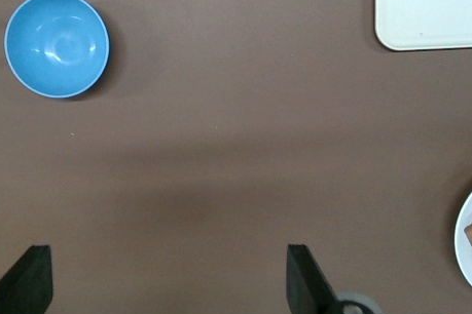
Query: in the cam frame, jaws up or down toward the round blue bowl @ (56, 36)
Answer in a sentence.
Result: In the camera picture, the jaws need to travel toward the round blue bowl by going up.
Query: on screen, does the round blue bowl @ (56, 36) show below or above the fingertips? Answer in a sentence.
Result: The round blue bowl @ (56, 36) appears above the fingertips in the picture.
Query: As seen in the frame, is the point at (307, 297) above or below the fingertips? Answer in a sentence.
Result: The point at (307, 297) appears below the fingertips in the frame.
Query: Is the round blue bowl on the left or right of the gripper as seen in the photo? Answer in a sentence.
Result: Aligning the TCP with the round blue bowl requires a shift to the left.
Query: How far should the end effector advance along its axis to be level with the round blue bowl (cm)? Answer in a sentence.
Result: The forward distance from the fingertips along the approach axis to the round blue bowl is 38.7 cm.
